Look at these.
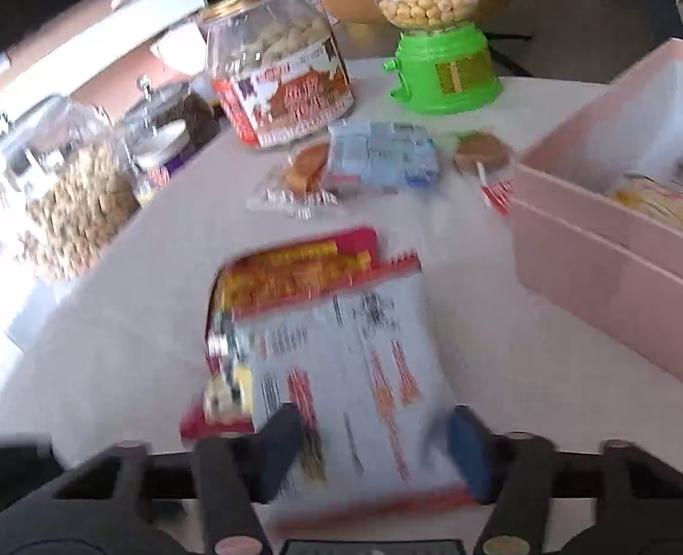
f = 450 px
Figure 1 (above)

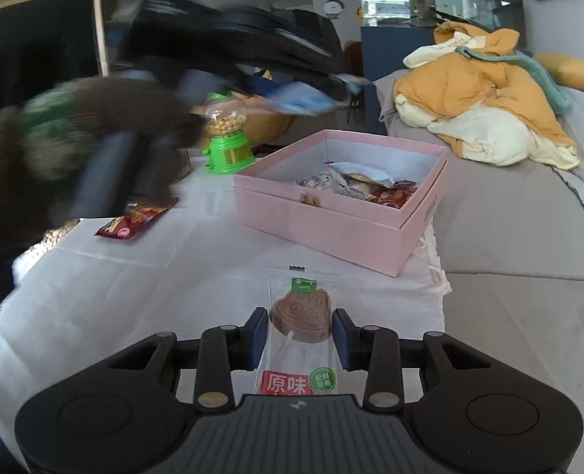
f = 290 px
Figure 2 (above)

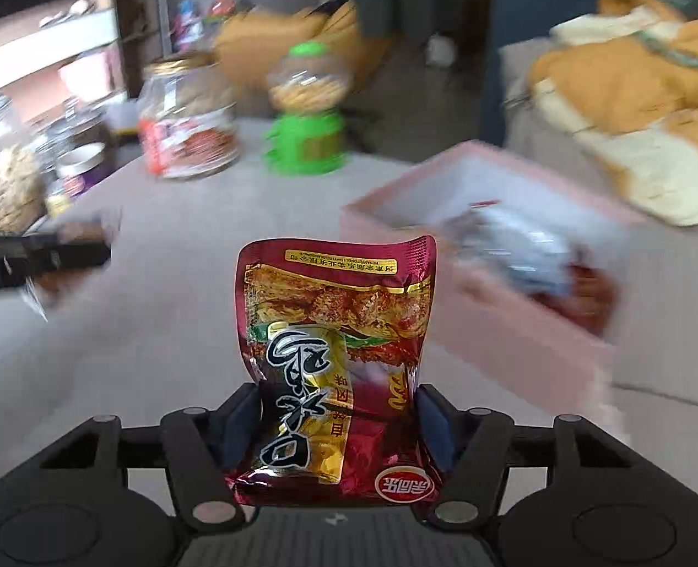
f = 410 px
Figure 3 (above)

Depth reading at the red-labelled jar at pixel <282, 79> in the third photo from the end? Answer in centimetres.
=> 34.3 cm
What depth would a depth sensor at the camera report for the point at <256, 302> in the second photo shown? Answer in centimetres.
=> 24.2 cm
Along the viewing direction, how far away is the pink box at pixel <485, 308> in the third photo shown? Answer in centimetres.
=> 23.4 cm
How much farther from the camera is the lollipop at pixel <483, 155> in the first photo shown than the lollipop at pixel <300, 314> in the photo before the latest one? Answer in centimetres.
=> 12.9 cm
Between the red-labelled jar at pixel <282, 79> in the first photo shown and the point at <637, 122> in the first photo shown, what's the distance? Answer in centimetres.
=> 26.3 cm
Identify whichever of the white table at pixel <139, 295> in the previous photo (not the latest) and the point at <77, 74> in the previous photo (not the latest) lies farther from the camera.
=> The point at <77, 74> in the previous photo (not the latest)
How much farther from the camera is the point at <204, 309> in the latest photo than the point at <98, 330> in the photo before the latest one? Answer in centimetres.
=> 6.7 cm
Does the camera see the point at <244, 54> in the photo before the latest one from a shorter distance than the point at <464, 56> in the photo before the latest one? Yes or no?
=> Yes
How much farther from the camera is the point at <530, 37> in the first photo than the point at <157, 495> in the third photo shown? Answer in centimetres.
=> 153.6 cm
